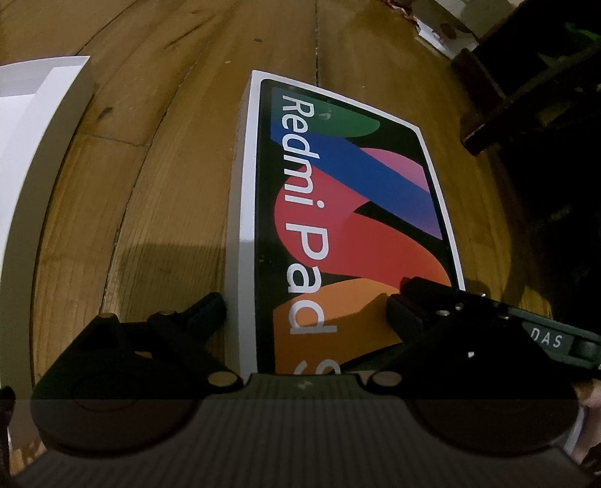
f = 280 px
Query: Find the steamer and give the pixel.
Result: No steamer in view
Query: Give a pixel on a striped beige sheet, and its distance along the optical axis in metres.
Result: Striped beige sheet not found
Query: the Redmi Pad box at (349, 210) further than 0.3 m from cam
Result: No
